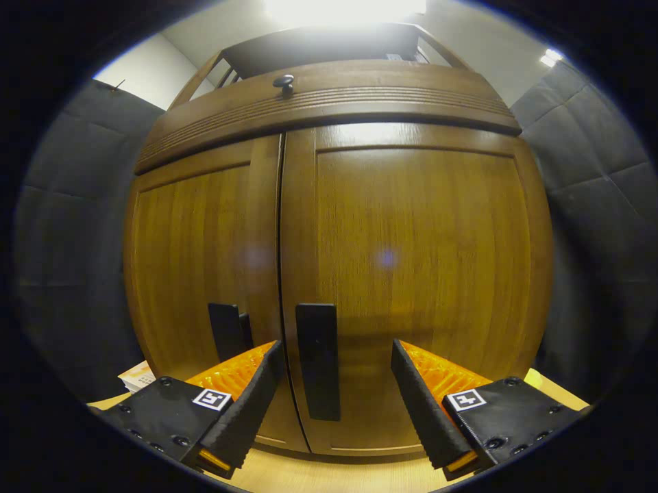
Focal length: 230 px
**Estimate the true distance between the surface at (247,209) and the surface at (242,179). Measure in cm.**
Around 3.9 cm, point to point.

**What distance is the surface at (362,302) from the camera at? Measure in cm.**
The depth is 17.4 cm.

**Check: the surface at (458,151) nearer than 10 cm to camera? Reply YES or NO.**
NO

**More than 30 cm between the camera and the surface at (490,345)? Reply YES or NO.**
NO

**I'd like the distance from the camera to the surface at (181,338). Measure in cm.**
Estimated at 20.2 cm.

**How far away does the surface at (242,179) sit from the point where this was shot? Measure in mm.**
The depth is 200 mm.

